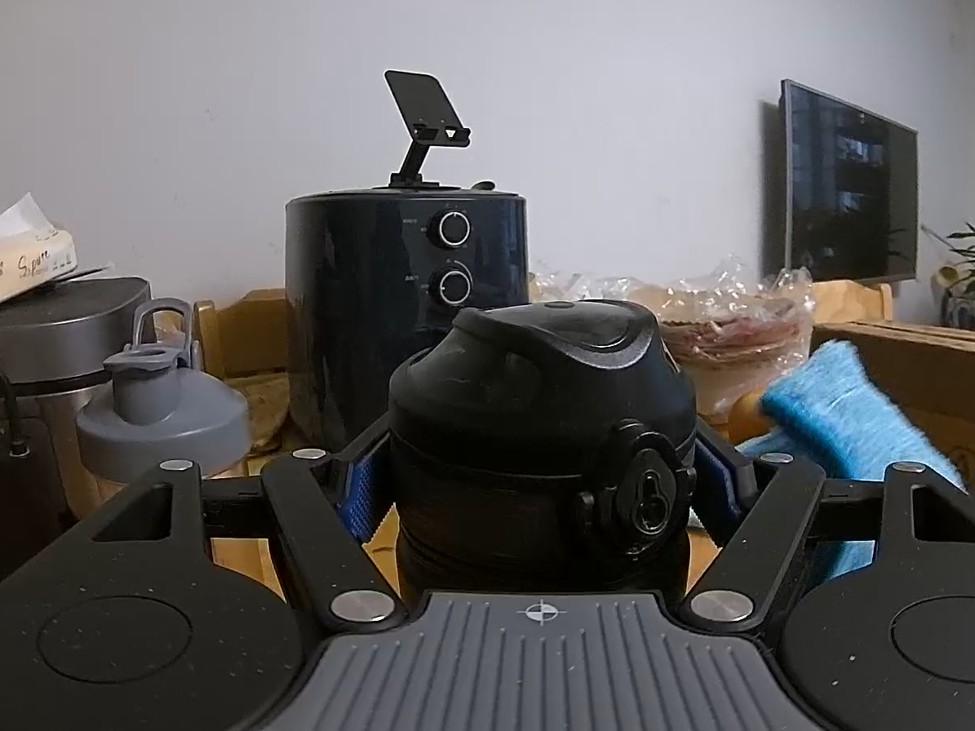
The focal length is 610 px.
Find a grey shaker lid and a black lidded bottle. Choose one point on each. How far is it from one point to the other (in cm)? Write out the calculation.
Grey shaker lid: at (158, 431), depth ≈ 22.0 cm
Black lidded bottle: at (542, 439), depth ≈ 9.9 cm
Difference in the image plane ≈ 16.9 cm
Depth difference = 22.0 - 9.9 = 12.1 cm
Distance = √(difference in the image plane² + depth difference²) = √(16.9² + 12.1²) = 20.8 cm
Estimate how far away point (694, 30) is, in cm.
136.2
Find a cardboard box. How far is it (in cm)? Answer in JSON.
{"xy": [954, 390], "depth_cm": 42.0}
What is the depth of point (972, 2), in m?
2.47
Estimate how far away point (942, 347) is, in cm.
42.9
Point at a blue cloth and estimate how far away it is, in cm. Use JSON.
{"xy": [839, 414], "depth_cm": 14.0}
